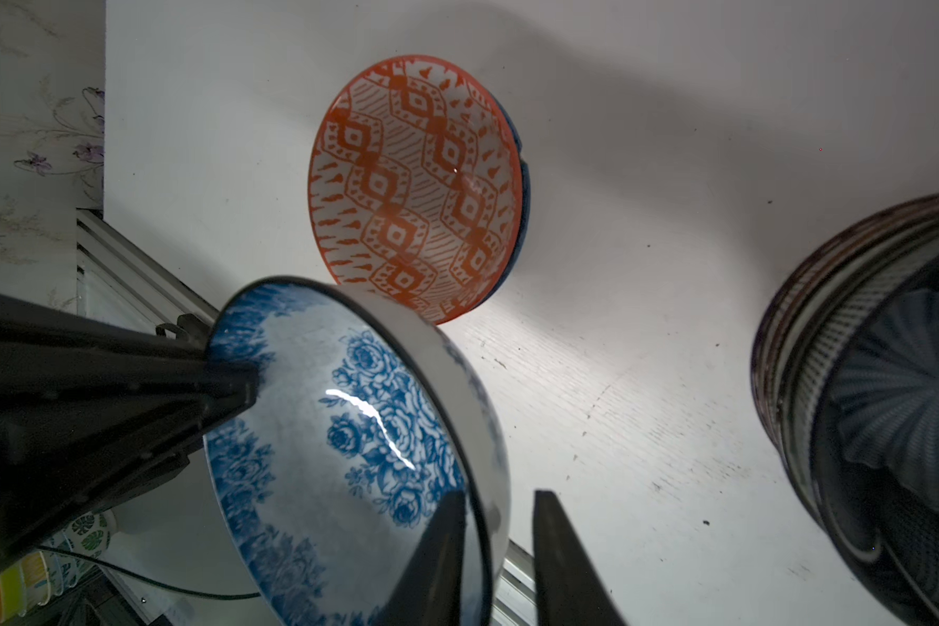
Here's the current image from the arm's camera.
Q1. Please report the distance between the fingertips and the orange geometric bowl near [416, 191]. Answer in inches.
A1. about 6.9 in

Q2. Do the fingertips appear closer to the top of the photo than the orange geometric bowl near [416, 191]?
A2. no

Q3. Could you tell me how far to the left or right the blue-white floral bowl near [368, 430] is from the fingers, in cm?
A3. left 5.0 cm

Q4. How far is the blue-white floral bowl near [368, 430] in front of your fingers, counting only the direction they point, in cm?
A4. about 4.4 cm

